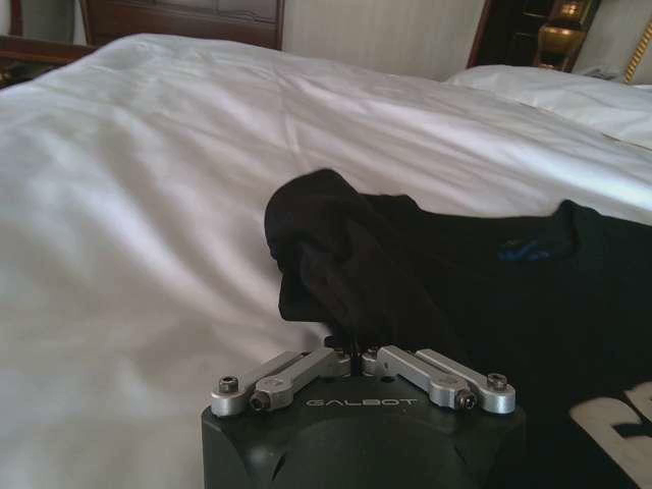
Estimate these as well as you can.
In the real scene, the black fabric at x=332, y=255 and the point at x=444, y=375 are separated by 3.8 inches, point to point.
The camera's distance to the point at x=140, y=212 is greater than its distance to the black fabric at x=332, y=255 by 2.0 inches.
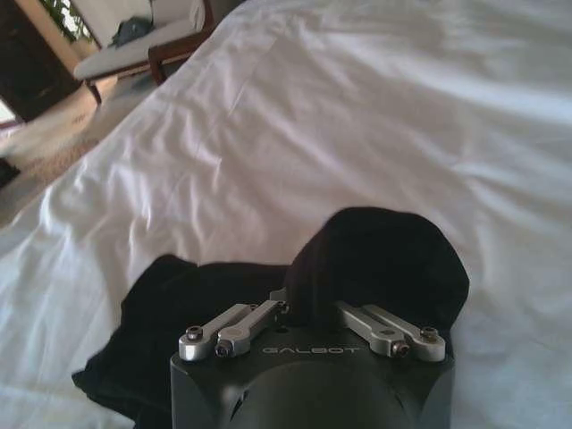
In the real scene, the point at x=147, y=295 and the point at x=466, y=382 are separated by 10.5 inches, point to point.
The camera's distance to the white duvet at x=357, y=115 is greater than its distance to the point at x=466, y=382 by 10.5 inches.
